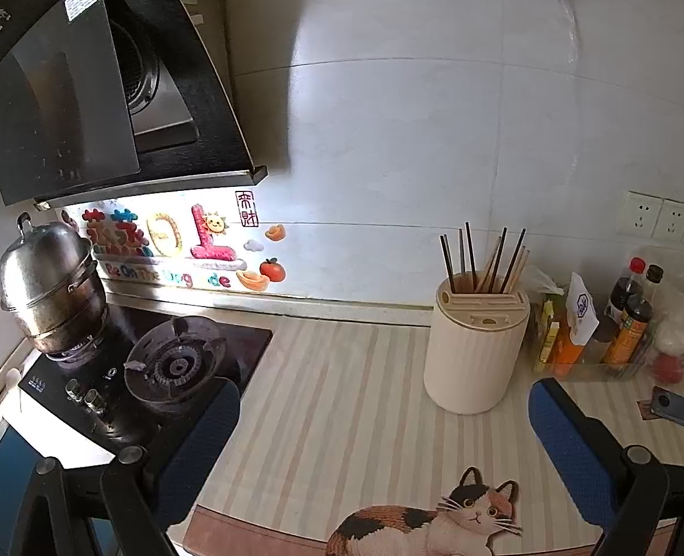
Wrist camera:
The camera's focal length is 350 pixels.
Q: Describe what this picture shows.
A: It shows a kitchen counter with a gas stove and a pot under a range hood, a holder full of chopsticks, some bottles in a tray, a picture of a cat on the counter covering, and two gripper fingers at the bottom.
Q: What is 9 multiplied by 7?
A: 63
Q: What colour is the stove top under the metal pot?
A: The stove top is black.
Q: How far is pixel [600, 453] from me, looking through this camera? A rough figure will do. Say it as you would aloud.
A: Six centimetres
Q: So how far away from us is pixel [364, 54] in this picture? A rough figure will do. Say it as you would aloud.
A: Forty-six centimetres
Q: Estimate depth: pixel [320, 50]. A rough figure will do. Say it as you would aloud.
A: Forty-seven centimetres
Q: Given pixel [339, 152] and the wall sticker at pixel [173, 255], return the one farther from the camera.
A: The wall sticker at pixel [173, 255]
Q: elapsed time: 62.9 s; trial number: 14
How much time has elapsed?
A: 62.9 seconds
